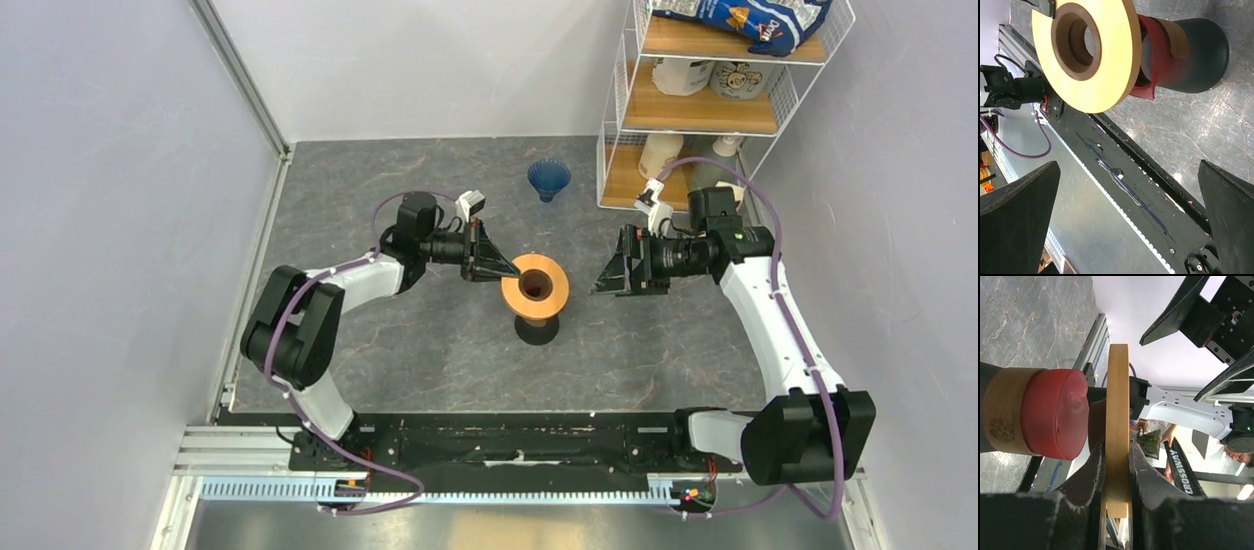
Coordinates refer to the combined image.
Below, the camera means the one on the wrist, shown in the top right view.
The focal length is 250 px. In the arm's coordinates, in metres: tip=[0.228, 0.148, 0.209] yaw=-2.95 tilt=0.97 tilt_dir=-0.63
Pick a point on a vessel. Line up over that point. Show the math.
Vessel: at (1193, 51)
Going straight down, the gripper lands at: (1249, 123)
Gap right in the picture ≈ -0.038 m
Gap up in the picture ≈ 0.079 m
Picture right, in the arm's axes = (cos(yaw), sin(yaw)) = (cos(-2.95), sin(-2.95)) = (-0.982, -0.190)
Picture up, in the arm's axes = (-sin(yaw), cos(yaw)) = (0.190, -0.982)
Move = gap right × picture right + gap up × picture up = -0.038 × (-0.982, -0.190) + 0.079 × (0.190, -0.982) = (0.052, -0.070) m
New position = tip + move = (0.228, 0.148) + (0.052, -0.070) = (0.280, 0.078) m
Length of the move = √(0.052² + (-0.070)²) = 0.087 m
Lined up before the move (within 0.02 m)? 0.087 ≥ 0.02, so no
